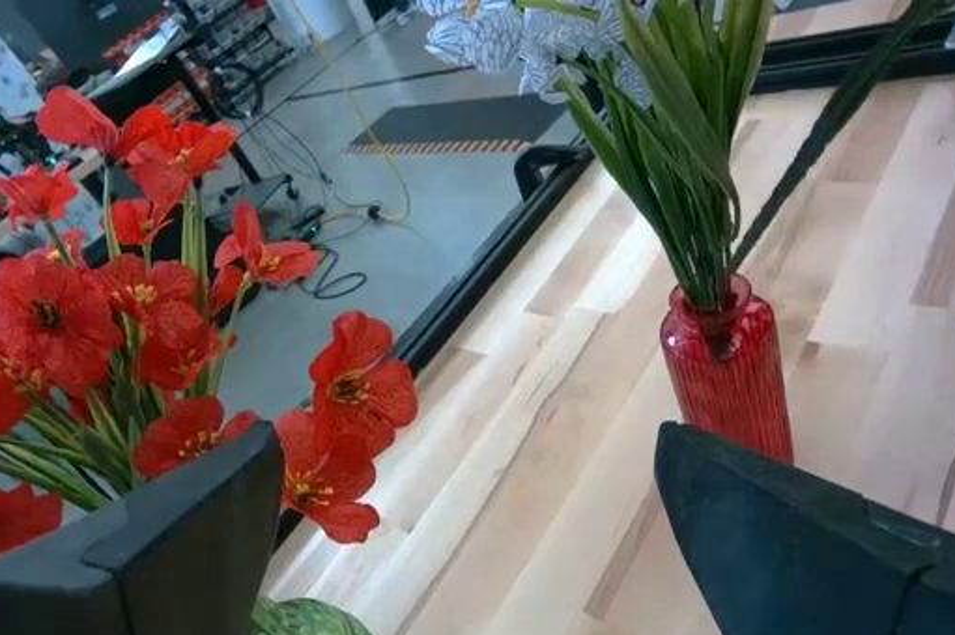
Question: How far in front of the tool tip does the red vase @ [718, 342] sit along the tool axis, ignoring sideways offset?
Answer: I'd say 0.166 meters.

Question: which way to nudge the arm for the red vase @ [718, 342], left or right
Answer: Easy: right.

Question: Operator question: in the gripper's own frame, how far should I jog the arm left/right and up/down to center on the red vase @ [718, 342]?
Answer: Go 0.128 meters right and 0.040 meters down.

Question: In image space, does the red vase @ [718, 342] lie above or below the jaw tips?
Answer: In the 2D image, the red vase @ [718, 342] is above the jaw tips.

